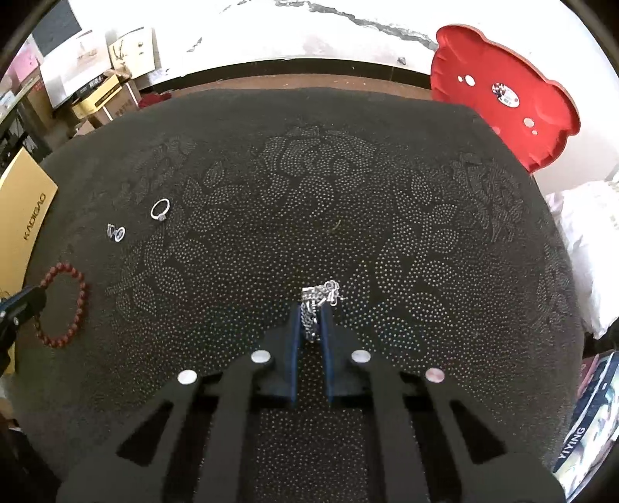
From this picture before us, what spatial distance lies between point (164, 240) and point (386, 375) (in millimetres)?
164

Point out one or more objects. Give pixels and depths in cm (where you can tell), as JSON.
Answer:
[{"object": "bunched silver chain", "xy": [321, 296]}, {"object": "tabletop", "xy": [348, 174], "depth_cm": 17.1}]

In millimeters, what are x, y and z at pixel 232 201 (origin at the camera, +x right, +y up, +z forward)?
(-57, 38, 163)

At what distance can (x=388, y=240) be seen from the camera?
0.484 ft

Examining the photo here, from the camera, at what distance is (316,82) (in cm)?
105.8

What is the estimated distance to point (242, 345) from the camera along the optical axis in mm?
122

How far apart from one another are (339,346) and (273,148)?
6.48 inches

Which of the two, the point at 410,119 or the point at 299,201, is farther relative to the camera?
the point at 410,119

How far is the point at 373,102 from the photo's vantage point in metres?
0.22

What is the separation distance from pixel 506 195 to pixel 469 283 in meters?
0.12

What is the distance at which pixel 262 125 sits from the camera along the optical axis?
20.1cm

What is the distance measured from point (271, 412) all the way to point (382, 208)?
0.15 m

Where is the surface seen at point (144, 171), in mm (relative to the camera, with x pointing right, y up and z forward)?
(-168, 82, 185)

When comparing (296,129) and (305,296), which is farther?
(296,129)

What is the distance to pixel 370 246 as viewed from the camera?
14.6 cm

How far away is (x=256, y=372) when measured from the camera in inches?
2.80

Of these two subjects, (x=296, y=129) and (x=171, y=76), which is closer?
(x=296, y=129)

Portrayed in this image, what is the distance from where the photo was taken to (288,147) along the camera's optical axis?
0.18m
